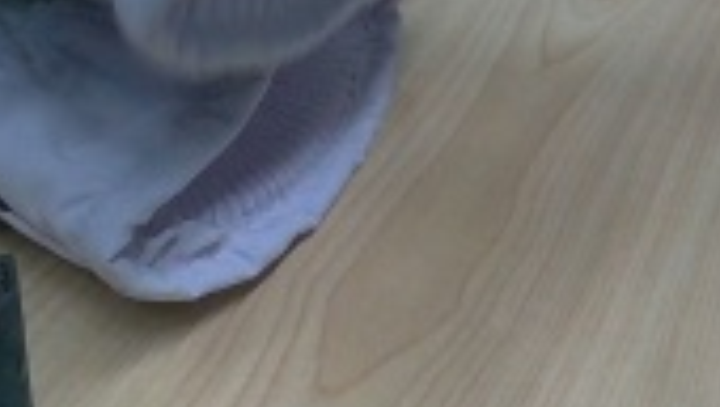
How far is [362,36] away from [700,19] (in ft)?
0.375

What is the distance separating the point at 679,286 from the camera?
0.612 feet

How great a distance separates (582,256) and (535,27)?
0.320ft

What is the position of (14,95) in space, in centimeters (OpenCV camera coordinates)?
(-6.5, -2.0, 17.5)

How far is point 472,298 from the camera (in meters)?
0.179

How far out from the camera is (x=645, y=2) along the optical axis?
0.285 m

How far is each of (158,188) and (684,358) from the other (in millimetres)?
102

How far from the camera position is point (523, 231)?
0.644ft

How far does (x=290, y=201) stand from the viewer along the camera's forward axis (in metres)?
0.189

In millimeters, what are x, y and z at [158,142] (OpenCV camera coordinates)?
(-37, -11, 171)

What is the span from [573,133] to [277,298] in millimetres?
92

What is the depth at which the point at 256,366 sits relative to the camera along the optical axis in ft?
0.529

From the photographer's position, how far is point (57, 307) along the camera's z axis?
16.9 centimetres

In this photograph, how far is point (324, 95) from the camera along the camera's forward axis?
0.213 metres

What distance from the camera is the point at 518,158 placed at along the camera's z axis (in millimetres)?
216

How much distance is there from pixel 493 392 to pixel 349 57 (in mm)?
97

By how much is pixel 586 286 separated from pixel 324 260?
53mm

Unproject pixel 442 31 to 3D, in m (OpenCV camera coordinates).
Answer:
(0.023, -0.048, 0.261)
